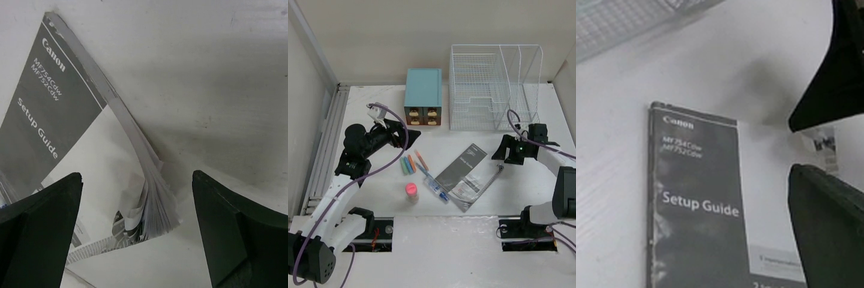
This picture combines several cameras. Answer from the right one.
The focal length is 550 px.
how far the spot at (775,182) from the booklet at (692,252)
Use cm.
Approximately 12.6 cm.
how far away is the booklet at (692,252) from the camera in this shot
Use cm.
About 44.8 cm from the camera.
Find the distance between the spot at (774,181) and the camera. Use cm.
Depth: 53.7 cm.
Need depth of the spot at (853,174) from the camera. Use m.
It's about 0.603 m away.
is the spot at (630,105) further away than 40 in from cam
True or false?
False
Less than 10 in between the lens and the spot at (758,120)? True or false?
False
